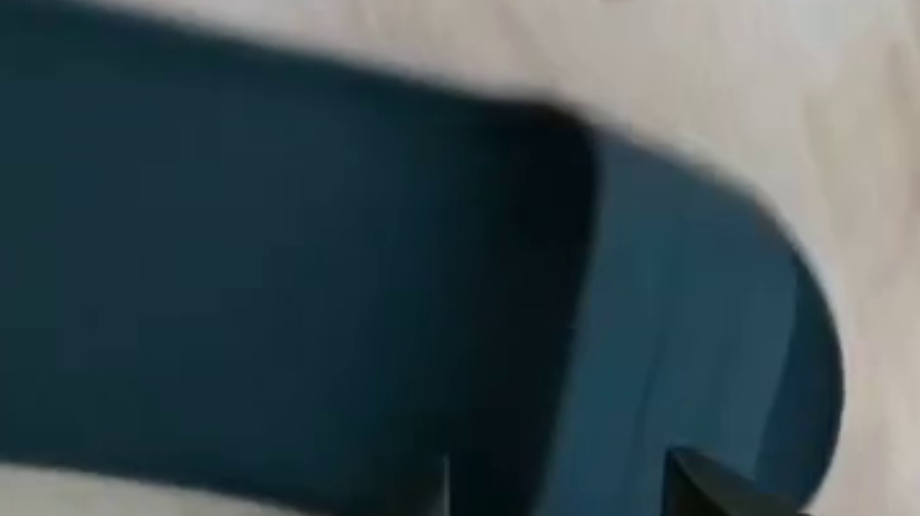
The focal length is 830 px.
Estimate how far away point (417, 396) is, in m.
0.184
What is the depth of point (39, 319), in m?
0.151
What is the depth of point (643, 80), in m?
0.206
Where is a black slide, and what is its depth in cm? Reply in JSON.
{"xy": [65, 234], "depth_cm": 15.0}
